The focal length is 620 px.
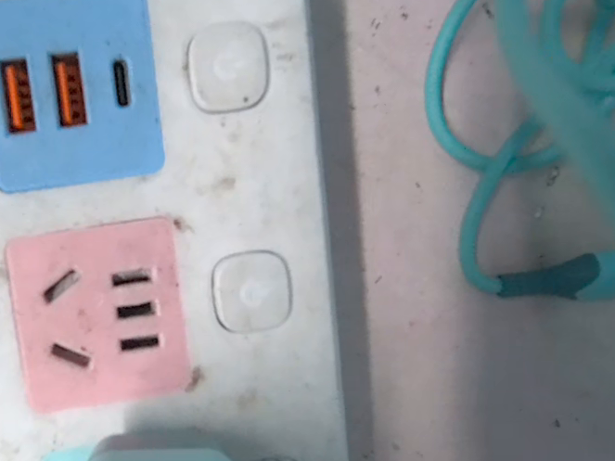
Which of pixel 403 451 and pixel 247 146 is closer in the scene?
pixel 247 146

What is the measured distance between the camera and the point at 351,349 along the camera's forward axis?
170 millimetres

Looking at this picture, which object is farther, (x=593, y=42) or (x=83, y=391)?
(x=593, y=42)

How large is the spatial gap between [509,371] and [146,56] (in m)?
0.126

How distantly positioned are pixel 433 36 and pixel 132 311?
0.342ft

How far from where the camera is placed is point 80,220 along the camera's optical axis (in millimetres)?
111

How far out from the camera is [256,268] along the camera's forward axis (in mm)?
123

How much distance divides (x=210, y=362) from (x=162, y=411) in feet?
0.042

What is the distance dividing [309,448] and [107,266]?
0.053 metres

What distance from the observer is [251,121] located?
0.122m

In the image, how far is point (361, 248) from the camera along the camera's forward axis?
0.557 ft

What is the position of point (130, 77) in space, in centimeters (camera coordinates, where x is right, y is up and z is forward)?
(-3.3, 2.6, 11.4)

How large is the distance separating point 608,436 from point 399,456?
2.36 inches

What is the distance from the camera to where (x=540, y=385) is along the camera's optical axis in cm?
18.8

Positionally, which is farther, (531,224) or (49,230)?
(531,224)

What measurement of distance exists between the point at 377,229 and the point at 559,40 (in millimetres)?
64

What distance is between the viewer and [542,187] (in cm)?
18.5

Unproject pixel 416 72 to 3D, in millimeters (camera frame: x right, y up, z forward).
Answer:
(25, 36, 173)

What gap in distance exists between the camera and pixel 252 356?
0.402ft

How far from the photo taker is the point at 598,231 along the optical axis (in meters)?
0.191

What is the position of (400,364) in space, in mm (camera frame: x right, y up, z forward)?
(23, -34, 175)
